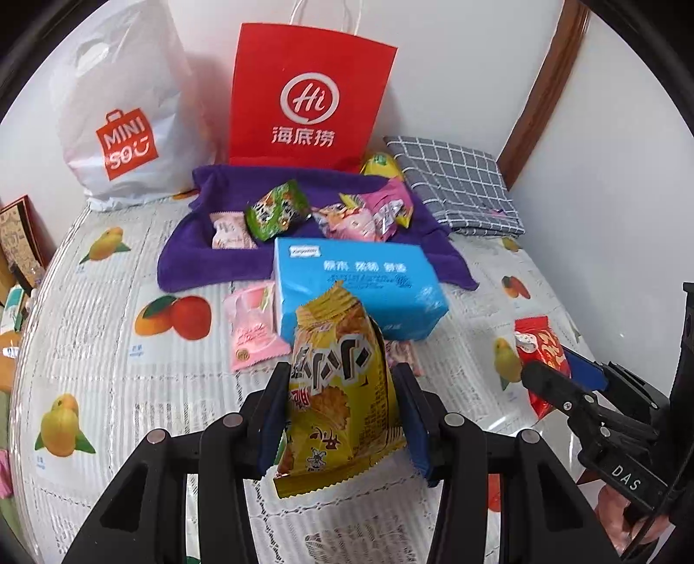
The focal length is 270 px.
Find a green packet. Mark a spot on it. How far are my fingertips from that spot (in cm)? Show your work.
Where the fingertips would meet: pixel (340, 371), depth ~ 13.1 cm
Green packet: pixel (277, 211), depth ~ 29.6 cm
Ahead = object depth - fingertip depth = 29.6 - 13.1 = 16.5 cm
Right of the fingertips ~ -7.4 cm
Down from the fingertips ~ -14.1 cm
Distance = sqrt(ahead**2 + right**2 + down**2) = sqrt(16.5**2 + (-7.4)**2 + (-14.1)**2) = 22.9 cm
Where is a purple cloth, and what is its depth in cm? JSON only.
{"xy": [208, 256], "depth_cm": 23.4}
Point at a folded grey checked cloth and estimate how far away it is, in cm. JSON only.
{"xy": [455, 187], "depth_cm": 47.7}
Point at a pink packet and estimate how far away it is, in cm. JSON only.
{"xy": [251, 325], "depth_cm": 20.4}
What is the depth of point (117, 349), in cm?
18.1
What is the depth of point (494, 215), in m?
0.480
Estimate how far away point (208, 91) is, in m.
0.308
